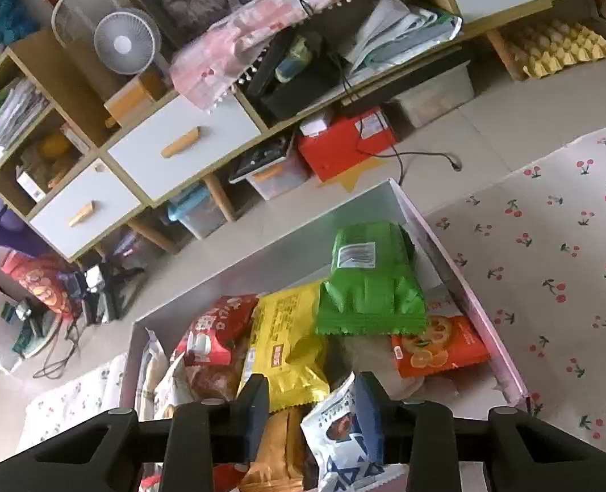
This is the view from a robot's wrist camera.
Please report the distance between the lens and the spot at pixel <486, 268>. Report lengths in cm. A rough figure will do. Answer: Roughly 26 cm.
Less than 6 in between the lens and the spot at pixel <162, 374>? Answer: no
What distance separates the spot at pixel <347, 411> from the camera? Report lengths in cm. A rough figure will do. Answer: Around 18 cm.
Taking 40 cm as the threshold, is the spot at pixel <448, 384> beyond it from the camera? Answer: no
